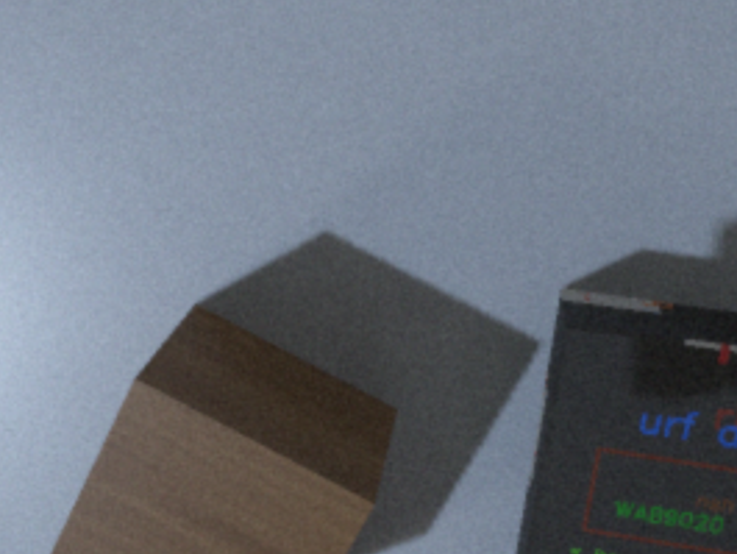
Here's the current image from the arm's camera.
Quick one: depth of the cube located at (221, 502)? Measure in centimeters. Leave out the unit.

20.5

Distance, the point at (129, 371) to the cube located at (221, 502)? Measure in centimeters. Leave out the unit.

4.9

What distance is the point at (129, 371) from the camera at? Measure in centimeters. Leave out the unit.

24.5

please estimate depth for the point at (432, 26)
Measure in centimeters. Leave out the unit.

22.3

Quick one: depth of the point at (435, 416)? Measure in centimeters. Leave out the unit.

24.1

